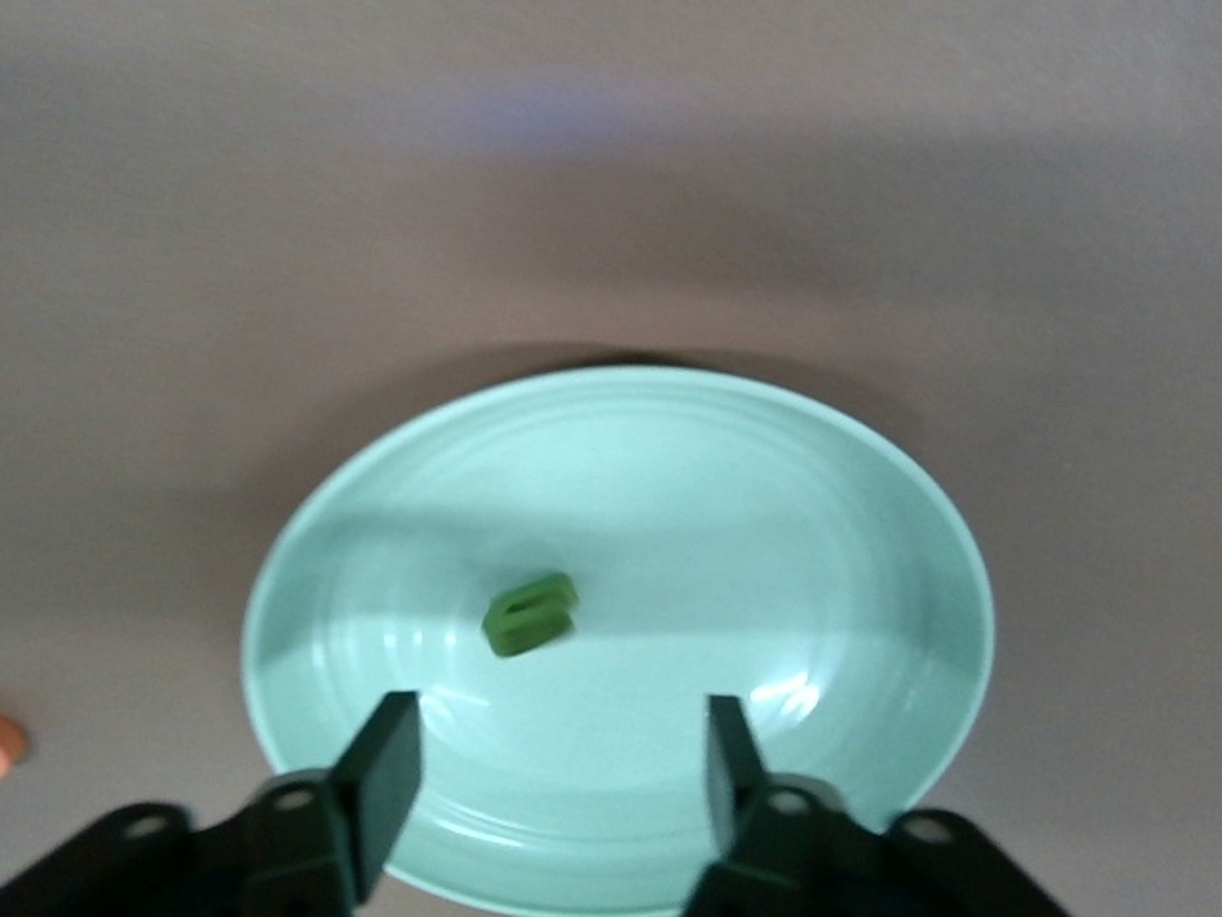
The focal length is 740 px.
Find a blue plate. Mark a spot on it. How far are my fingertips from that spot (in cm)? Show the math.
Where the fingertips would meet: at (567, 730), depth ~ 16.4 cm
Blue plate: at (757, 553), depth ~ 20.2 cm
Ahead = object depth - fingertip depth = 20.2 - 16.4 = 3.8 cm
Right of the fingertips ~ 4.9 cm
Down from the fingertips ~ -3.5 cm
Straight-line distance = sqrt(ahead**2 + right**2 + down**2) = sqrt(3.8**2 + 4.9**2 + (-3.5)**2) = 7.1 cm
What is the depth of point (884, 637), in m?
0.214
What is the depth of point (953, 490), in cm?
20.4
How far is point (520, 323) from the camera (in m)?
0.174
